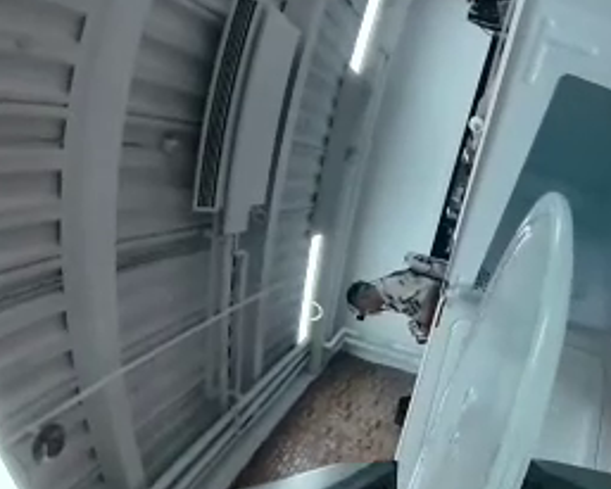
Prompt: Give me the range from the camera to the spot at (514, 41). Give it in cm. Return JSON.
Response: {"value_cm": 16.0}

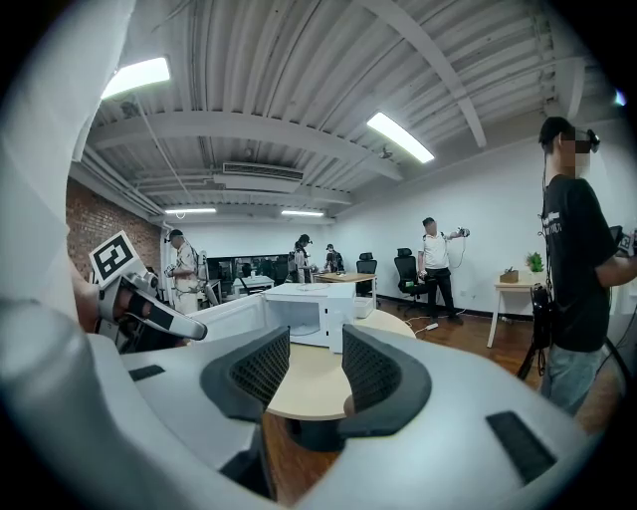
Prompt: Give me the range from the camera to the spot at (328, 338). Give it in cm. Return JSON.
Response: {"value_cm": 59.6}

